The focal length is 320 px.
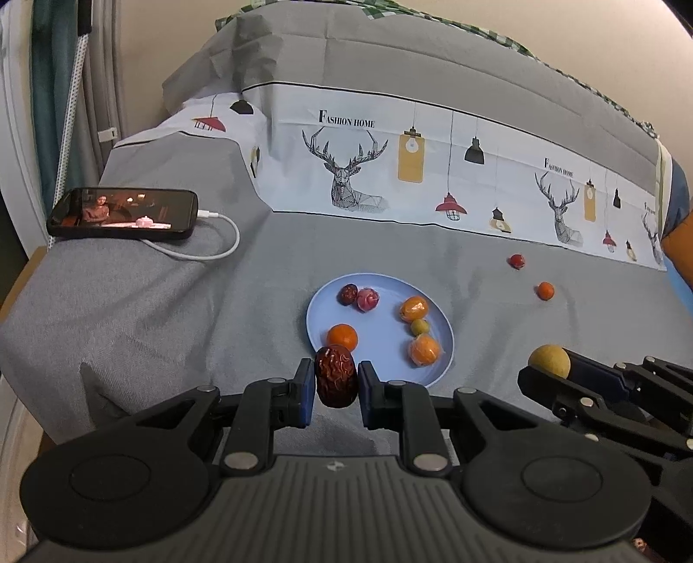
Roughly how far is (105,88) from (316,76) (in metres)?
0.550

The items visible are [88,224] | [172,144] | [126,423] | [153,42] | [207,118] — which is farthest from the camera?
[153,42]

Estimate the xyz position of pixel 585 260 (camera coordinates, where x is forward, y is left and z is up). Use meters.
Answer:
(0.700, -0.692, 0.080)

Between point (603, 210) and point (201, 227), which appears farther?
point (603, 210)

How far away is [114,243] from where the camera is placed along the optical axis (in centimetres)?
25.2

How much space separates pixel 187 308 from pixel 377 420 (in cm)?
23.9

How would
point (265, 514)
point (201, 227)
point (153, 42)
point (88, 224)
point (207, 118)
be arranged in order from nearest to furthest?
point (265, 514) < point (88, 224) < point (201, 227) < point (207, 118) < point (153, 42)

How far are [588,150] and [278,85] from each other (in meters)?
0.930

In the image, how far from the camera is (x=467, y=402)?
0.286ft

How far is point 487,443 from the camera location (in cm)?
6.4

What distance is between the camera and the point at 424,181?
27.90 inches

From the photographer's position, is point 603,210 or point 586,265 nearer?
point 586,265

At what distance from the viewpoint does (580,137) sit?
2.288ft

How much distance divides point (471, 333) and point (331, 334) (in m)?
0.223

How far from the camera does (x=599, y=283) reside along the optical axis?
0.635 meters

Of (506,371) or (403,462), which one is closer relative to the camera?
(403,462)

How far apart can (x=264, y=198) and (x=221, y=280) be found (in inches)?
10.86

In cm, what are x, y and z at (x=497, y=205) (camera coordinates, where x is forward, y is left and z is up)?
(73.3, -41.0, 21.4)

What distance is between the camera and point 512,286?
1.857ft

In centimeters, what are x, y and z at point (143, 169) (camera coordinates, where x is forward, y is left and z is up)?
(34.9, 25.6, 15.9)

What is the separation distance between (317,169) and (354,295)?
0.360 m

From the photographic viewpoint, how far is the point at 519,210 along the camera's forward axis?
740 millimetres

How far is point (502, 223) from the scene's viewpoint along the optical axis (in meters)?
0.720
